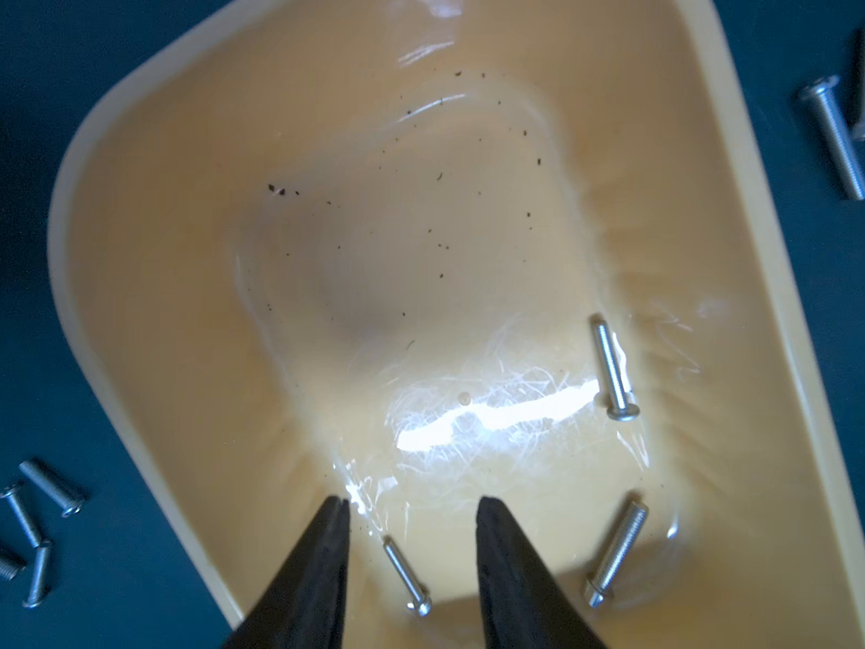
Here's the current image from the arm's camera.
- How far does the arm still need to advance before the fingertips are even with the thin screw at (x=630, y=523)?
- 3.9 cm along the approach axis.
- how much sideways and how much vertical for the gripper to target the thin screw at (x=630, y=523)
- You'd go 9.3 cm to the right and 5.7 cm down.
